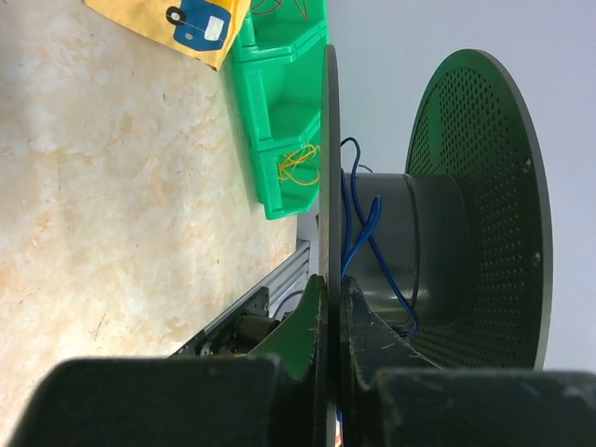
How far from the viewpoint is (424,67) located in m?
0.72

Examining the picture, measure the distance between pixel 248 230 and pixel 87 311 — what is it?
29.2 centimetres

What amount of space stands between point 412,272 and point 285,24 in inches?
19.28

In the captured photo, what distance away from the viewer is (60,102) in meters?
0.32

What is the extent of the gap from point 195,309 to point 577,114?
0.68 meters

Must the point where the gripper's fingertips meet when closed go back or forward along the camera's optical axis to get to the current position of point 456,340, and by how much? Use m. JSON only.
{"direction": "forward", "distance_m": 0.020}

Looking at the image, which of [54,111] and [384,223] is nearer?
[384,223]

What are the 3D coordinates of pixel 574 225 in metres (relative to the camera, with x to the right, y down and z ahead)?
(0.500, 0.004, 0.680)

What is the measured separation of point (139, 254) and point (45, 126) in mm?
156

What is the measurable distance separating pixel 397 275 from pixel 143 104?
328 millimetres

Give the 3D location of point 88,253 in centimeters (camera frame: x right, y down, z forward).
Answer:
(-18.4, 2.7, 37.1)

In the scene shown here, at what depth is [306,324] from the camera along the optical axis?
3.55 inches

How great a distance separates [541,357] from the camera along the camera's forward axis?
11.5cm

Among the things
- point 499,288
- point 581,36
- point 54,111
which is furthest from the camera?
point 581,36

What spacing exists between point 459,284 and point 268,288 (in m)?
0.58

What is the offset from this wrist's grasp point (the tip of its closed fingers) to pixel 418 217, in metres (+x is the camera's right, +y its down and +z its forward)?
(0.039, -0.022, 0.026)

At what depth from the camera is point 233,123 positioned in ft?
1.80

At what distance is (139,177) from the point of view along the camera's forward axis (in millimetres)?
411

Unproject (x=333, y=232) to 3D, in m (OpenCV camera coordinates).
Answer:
(0.011, 0.003, 0.117)

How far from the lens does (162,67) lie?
1.362 ft

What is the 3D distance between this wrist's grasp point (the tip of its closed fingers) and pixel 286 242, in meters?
0.64

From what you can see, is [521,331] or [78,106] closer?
[521,331]

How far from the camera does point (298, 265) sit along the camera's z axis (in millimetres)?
874

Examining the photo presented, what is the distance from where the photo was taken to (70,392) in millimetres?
33

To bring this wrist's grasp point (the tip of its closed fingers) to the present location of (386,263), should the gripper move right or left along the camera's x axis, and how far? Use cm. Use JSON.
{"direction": "right", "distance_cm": 2.4}

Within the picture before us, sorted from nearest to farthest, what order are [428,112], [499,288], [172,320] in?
[499,288], [428,112], [172,320]

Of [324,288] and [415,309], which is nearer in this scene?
[324,288]
